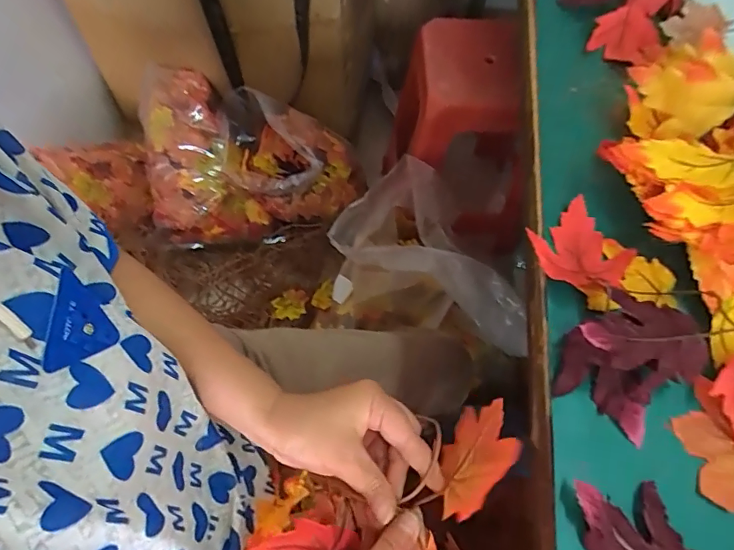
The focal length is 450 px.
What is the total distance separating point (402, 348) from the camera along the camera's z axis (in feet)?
1.970

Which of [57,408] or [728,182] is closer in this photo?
[57,408]

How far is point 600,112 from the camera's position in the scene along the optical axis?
0.514m

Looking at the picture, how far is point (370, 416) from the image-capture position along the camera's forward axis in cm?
33.0

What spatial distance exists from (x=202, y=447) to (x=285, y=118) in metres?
0.871

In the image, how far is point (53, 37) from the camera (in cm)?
111.4

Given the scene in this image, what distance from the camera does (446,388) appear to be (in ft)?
1.964

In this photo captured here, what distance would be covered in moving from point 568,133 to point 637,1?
0.550 feet

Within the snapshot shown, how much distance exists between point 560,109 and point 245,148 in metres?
0.786

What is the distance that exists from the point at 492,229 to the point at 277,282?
588 mm

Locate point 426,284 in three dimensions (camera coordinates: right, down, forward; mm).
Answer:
(103, 16, 782)

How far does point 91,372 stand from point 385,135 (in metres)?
1.260

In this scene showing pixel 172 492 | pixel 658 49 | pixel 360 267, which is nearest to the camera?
pixel 172 492

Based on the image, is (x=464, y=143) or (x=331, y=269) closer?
(x=331, y=269)

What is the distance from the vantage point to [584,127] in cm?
52.4

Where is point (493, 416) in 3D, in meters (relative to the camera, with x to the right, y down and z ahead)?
(0.087, 0.098, 0.312)

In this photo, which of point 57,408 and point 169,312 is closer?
point 57,408

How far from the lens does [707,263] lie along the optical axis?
1.219ft

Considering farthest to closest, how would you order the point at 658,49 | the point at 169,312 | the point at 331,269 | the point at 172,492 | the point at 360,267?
the point at 331,269
the point at 360,267
the point at 658,49
the point at 169,312
the point at 172,492

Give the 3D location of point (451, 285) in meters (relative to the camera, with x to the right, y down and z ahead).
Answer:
(0.128, 0.016, 0.687)

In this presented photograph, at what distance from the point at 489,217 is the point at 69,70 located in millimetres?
1168

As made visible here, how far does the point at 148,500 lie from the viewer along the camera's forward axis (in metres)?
0.281

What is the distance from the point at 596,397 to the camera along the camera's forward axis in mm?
343
